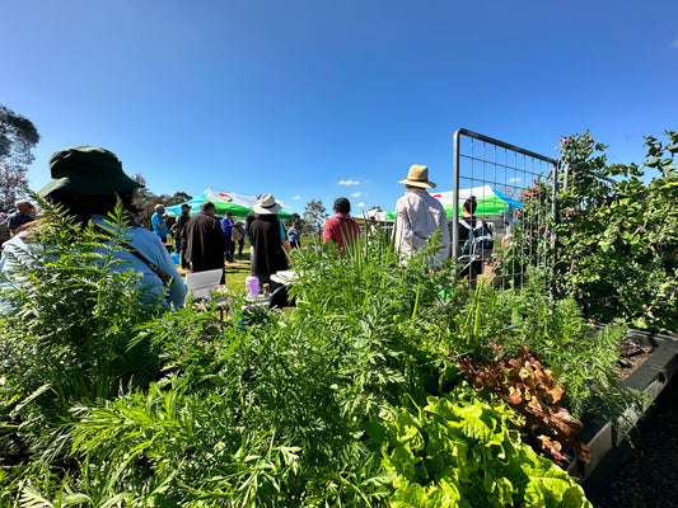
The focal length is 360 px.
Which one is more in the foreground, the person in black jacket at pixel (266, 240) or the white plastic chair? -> the white plastic chair
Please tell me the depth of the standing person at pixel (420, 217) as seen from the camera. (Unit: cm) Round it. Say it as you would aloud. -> three hundred fifteen centimetres
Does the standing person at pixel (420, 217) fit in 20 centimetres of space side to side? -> no
